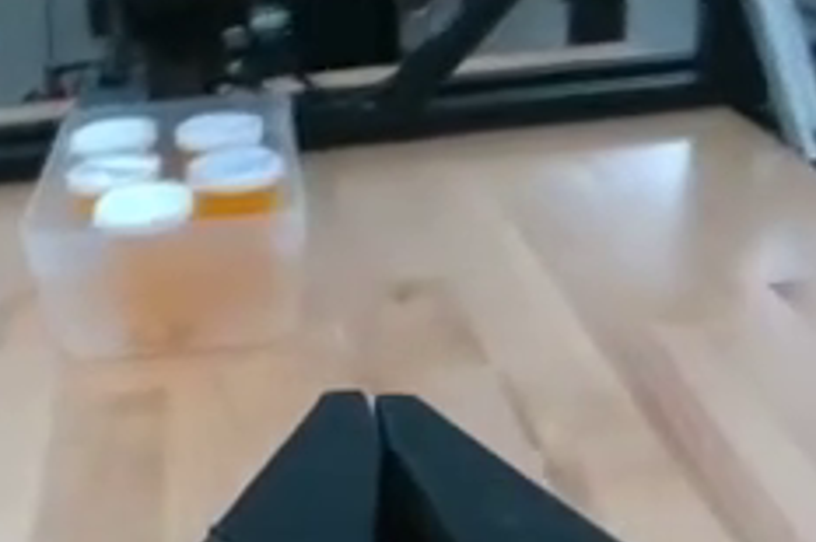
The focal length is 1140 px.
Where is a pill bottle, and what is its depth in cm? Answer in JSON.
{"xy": [236, 176], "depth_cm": 53.3}
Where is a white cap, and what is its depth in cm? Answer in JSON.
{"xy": [141, 208], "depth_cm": 50.3}
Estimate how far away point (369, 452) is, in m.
0.092
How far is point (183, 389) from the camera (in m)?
0.487
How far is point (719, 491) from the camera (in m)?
0.391
